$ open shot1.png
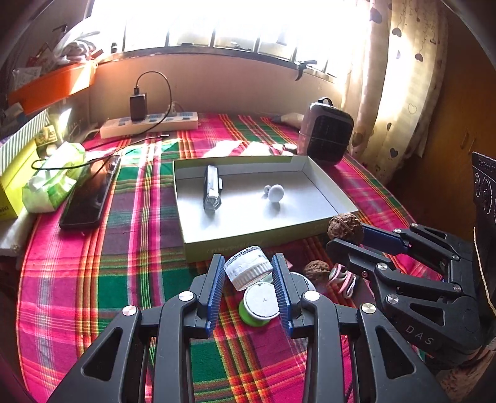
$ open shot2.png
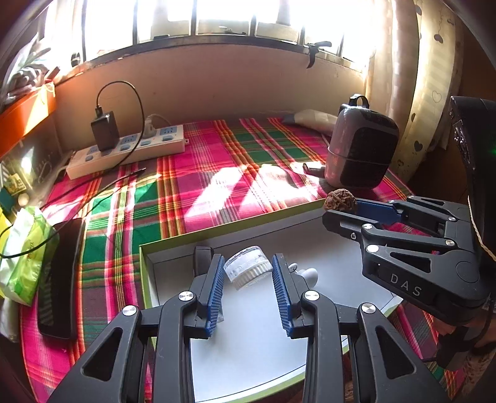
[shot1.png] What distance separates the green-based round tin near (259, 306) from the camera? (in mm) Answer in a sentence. It's 138 millimeters away.
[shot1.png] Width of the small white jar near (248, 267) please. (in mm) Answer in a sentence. My estimate is 25 millimeters.
